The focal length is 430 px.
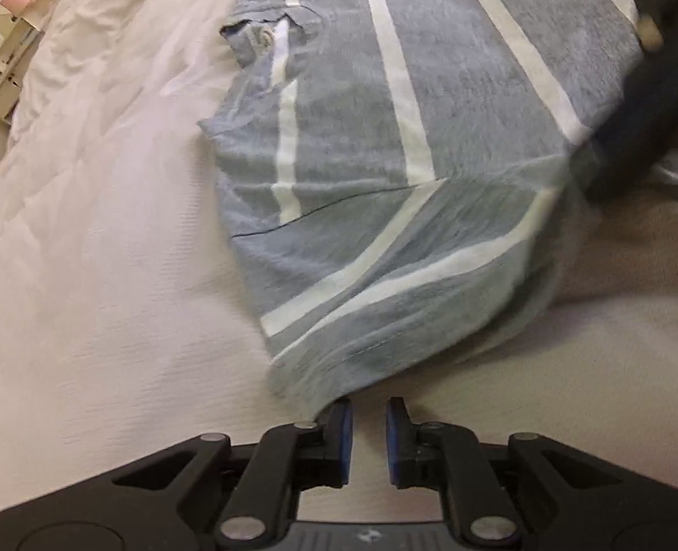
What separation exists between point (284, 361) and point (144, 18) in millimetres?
605

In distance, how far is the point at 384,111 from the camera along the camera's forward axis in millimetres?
224

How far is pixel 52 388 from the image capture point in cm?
27.4

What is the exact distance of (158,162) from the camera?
31.6 centimetres

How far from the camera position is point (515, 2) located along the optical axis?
0.216m

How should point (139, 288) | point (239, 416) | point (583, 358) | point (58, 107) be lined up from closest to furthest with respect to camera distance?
point (583, 358)
point (239, 416)
point (139, 288)
point (58, 107)

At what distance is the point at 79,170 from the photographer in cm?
41.8

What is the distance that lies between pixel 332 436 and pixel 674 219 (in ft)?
0.511

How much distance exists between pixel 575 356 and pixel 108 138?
467 millimetres

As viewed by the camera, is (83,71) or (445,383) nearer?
(445,383)

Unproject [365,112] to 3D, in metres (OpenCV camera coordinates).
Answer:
(0.014, -0.093, 0.231)

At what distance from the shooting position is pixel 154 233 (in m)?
0.276

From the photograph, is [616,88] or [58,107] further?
[58,107]

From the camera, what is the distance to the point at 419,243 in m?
0.185

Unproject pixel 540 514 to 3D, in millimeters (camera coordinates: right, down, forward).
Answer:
(35, 42, 61)

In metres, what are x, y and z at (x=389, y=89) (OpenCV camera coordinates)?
(0.027, -0.108, 0.230)

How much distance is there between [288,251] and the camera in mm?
219

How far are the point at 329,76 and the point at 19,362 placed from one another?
0.388 m

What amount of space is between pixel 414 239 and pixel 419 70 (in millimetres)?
113

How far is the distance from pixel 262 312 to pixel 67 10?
1098 millimetres

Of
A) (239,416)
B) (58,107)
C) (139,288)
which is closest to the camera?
(239,416)

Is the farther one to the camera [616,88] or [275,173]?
[275,173]

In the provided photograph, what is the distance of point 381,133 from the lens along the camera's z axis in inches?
8.65
